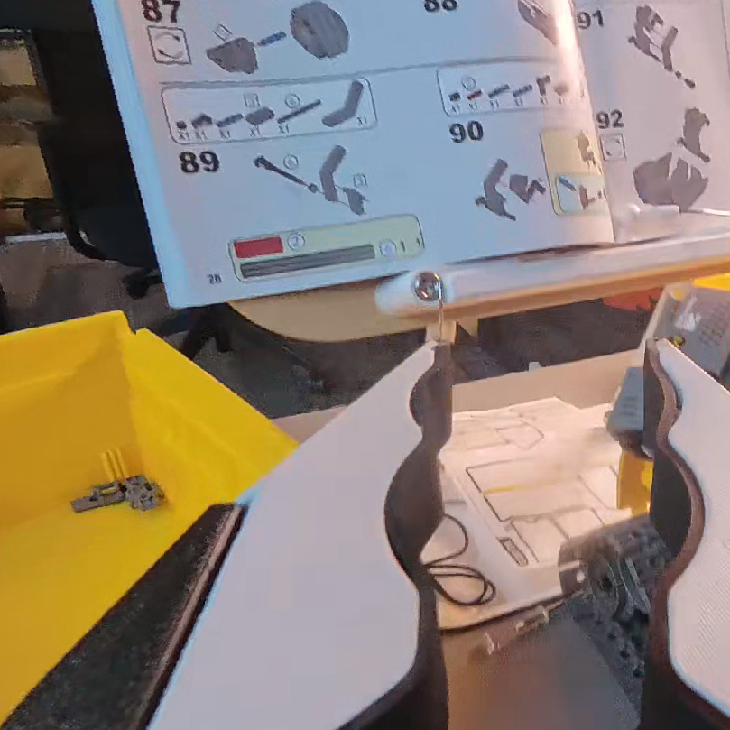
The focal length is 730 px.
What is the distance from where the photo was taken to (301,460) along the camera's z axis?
107mm

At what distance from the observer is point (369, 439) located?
4.29 inches

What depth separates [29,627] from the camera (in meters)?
0.382

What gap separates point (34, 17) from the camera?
1.491m

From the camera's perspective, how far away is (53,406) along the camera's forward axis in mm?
458

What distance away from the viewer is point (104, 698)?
0.076 meters

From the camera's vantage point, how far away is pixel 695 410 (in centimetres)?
10.3

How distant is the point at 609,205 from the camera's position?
317 millimetres

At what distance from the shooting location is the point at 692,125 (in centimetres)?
32.4
